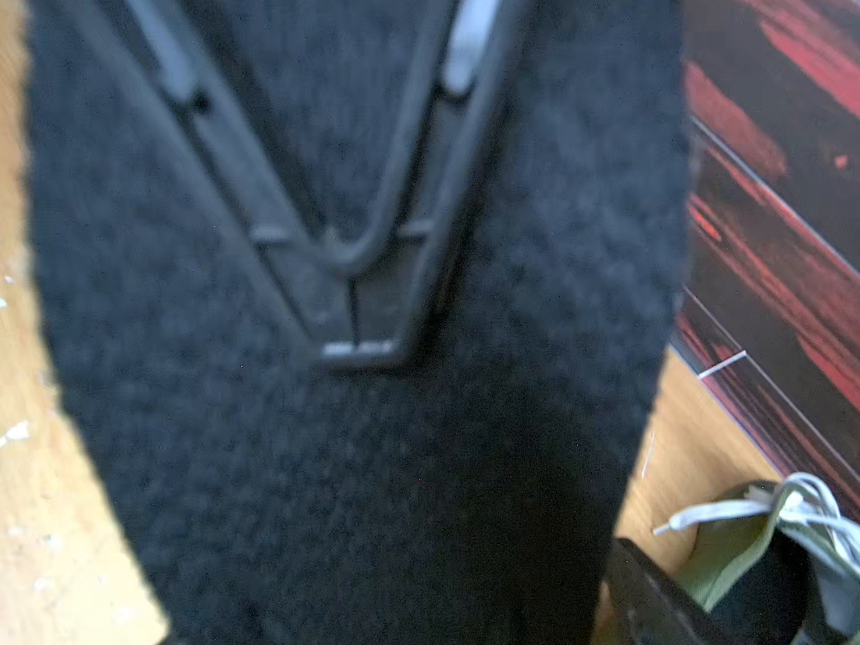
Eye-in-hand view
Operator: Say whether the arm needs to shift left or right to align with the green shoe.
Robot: right
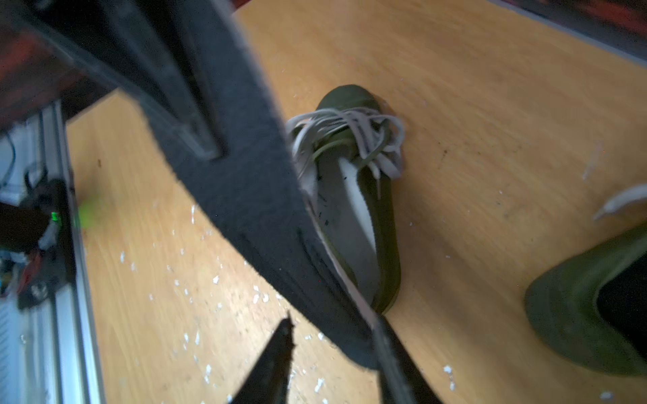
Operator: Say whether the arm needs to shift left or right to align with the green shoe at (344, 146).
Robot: right
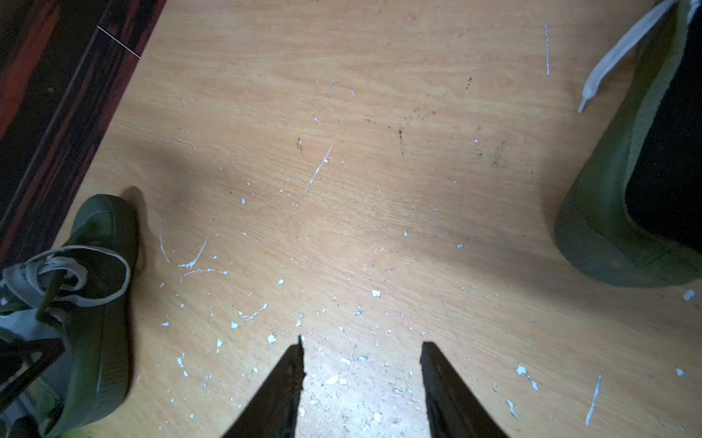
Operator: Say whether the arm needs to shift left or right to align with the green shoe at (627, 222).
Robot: right
